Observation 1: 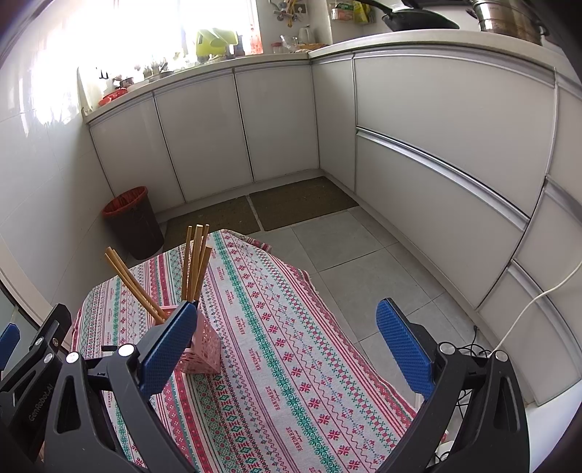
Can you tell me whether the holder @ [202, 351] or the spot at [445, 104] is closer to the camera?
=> From the camera's viewpoint, the closer of the holder @ [202, 351] and the spot at [445, 104] is the holder @ [202, 351].
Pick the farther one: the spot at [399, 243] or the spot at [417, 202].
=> Measured from the camera, the farther of the spot at [399, 243] and the spot at [417, 202] is the spot at [399, 243].
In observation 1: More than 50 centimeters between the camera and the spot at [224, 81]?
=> yep
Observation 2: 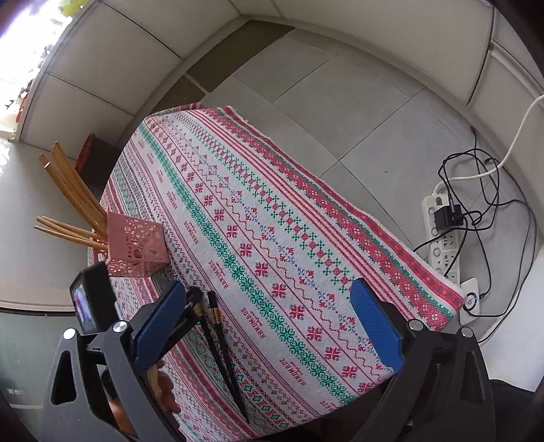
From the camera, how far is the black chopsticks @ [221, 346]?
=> Along the camera's viewing axis, the black chopsticks @ [221, 346] are 22 centimeters out.
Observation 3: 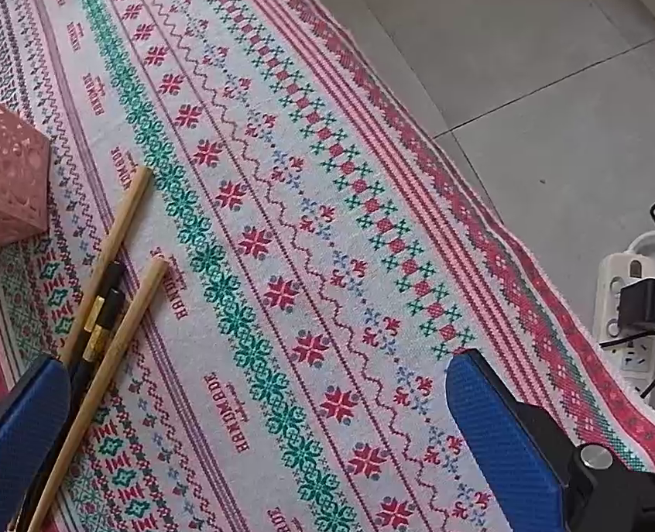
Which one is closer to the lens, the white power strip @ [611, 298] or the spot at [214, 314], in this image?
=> Of the white power strip @ [611, 298] and the spot at [214, 314], the lower depth value goes to the spot at [214, 314].
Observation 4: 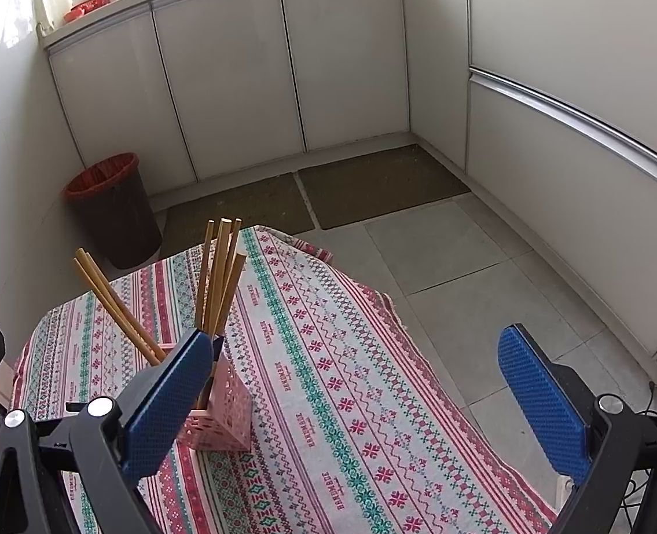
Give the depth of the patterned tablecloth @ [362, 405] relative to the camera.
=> The range from the camera to the patterned tablecloth @ [362, 405] is 34 centimeters.
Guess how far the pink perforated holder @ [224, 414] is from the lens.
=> The pink perforated holder @ [224, 414] is at a depth of 28 centimeters.
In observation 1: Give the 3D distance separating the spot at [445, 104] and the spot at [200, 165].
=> The distance from the spot at [445, 104] to the spot at [200, 165] is 107 centimeters.
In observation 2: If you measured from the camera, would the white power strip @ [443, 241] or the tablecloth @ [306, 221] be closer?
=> Of the white power strip @ [443, 241] and the tablecloth @ [306, 221], the lower depth value goes to the tablecloth.
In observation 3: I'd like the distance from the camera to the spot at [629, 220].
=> The picture puts the spot at [629, 220] at a depth of 44 centimeters.
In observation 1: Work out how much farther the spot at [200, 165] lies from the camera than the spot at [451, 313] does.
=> The spot at [200, 165] is more remote from the camera than the spot at [451, 313] by 49 centimeters.
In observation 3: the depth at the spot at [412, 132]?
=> From the lens, the spot at [412, 132] is about 24 centimeters away.
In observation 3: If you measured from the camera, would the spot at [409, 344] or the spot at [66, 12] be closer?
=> For the spot at [409, 344] versus the spot at [66, 12], closer to the camera is the spot at [409, 344].
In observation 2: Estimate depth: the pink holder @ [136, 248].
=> The distance between the lens and the pink holder @ [136, 248] is 23 centimeters.
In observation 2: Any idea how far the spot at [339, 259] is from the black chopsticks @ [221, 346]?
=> Straight-line distance, the spot at [339, 259] to the black chopsticks @ [221, 346]: 17 centimeters.
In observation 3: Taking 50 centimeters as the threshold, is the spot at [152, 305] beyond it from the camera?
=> nope
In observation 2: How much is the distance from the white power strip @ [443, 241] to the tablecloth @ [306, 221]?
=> From the white power strip @ [443, 241] to the tablecloth @ [306, 221] it is 33 centimeters.
